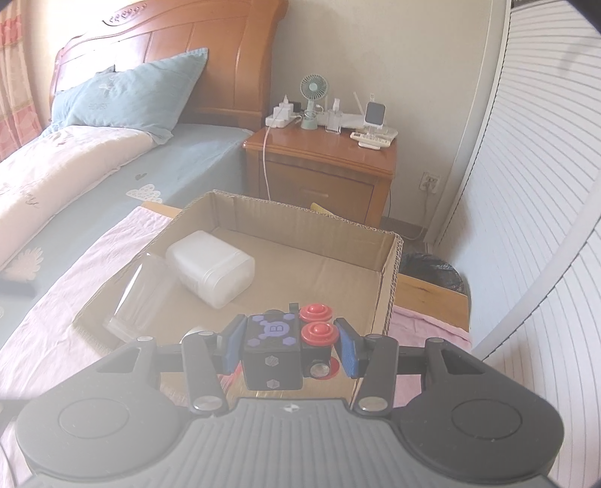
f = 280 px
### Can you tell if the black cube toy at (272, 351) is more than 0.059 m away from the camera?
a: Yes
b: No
a

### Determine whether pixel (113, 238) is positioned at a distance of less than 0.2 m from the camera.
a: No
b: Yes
a

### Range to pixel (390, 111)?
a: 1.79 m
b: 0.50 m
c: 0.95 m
c

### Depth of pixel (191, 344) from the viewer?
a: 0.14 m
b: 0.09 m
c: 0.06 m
b

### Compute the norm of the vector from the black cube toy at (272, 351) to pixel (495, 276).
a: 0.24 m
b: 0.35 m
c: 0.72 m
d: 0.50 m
c

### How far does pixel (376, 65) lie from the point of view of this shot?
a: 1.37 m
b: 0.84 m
b

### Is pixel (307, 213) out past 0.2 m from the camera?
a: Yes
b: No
a

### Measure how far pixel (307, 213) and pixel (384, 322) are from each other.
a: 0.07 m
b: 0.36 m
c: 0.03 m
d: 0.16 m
d

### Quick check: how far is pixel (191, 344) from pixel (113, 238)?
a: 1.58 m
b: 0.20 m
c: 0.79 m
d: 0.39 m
d

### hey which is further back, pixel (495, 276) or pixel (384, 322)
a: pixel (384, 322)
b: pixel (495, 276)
b

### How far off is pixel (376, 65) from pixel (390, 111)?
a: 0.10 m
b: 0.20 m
b

